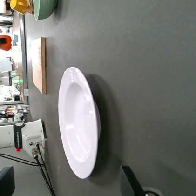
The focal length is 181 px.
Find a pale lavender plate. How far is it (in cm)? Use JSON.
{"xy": [78, 122], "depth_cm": 40.2}
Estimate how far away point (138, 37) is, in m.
0.217
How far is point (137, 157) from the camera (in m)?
0.234
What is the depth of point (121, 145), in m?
0.266
